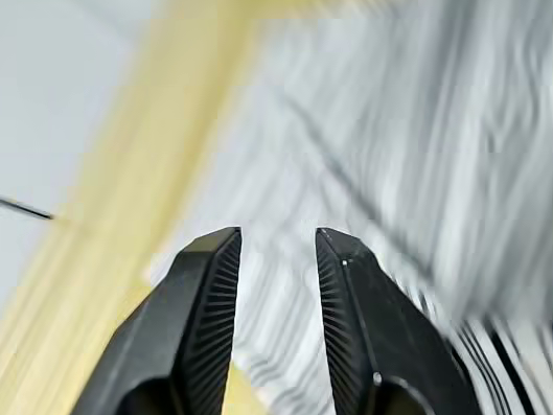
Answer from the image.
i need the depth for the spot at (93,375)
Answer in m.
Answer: 0.054 meters.
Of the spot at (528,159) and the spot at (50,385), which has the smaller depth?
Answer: The spot at (528,159).
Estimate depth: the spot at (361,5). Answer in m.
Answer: 0.295 meters.
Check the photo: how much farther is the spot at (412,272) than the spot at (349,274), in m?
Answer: 0.097 meters.
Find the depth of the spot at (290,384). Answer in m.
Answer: 0.187 meters.
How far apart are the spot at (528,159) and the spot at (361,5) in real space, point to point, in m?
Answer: 0.221 meters.
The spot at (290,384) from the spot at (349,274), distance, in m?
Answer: 0.152 meters.
